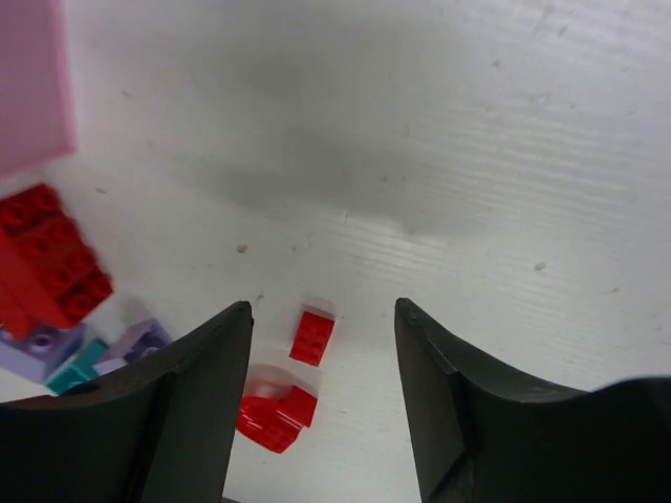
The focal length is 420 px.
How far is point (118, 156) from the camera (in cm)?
17.9
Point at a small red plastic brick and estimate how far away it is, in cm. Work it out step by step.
Pixel: (316, 327)
Opposite edges: (304, 362), (319, 315)
Apparent size = sqrt((319 - 304)^2 + (362 - 315)^2) = 49 px
Physical size ≈ 2.5 cm
Distance from the camera = focal length * physical size / apparent size = 420 * 2.5 / 49 = 21.4 cm
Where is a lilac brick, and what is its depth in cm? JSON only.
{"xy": [34, 356], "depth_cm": 20.7}
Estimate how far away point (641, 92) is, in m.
0.137
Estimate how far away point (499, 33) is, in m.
0.136
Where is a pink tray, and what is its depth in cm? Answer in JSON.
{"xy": [36, 110], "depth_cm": 15.7}
